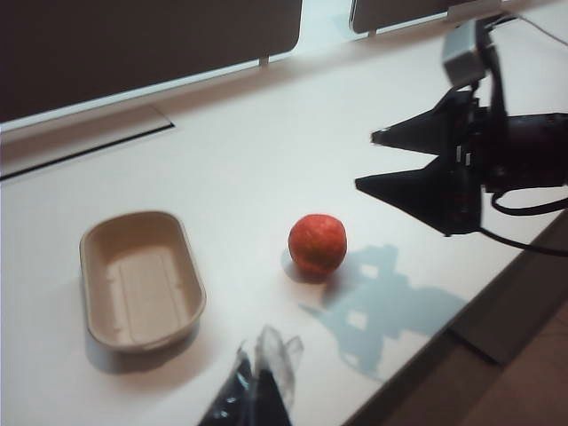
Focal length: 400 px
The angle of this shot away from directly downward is 48°.
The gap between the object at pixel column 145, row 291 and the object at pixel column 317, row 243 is 10.9 cm.
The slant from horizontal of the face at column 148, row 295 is 1°.
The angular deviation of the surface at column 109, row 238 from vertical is 18°.
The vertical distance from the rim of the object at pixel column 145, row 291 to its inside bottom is 4.8 cm.
